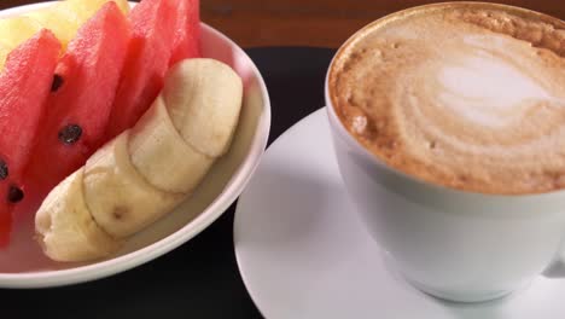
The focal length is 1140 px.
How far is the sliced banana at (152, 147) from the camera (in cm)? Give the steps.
Opposite edges: (235, 72), (53, 260)
Actual size ≈ 10.0 cm
Size in the image = √((235 - 53)² + (260 - 72)²) = 262 px
Distance from the camera = focal length · actual size / size in the image = 1140 · 10.0 / 262 = 43.5 cm
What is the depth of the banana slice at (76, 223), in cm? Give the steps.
Opposite edges: (67, 177), (105, 256)
Actual size ≈ 3.3 cm
Size in the image = √((105 - 67)² + (256 - 177)²) = 88 px
Distance from the camera = focal length · actual size / size in the image = 1140 · 3.3 / 88 = 42.8 cm
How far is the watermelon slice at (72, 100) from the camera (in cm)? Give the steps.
Opposite edges: (108, 3), (56, 184)
Actual size ≈ 7.4 cm
Size in the image = √((108 - 56)² + (184 - 3)²) = 188 px
Distance from the camera = focal length · actual size / size in the image = 1140 · 7.4 / 188 = 44.9 cm
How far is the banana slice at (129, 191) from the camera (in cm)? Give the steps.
Opposite edges: (93, 155), (153, 222)
Actual size ≈ 3.4 cm
Size in the image = √((153 - 93)² + (222 - 155)²) = 90 px
Distance from the camera = focal length · actual size / size in the image = 1140 · 3.4 / 90 = 43.1 cm
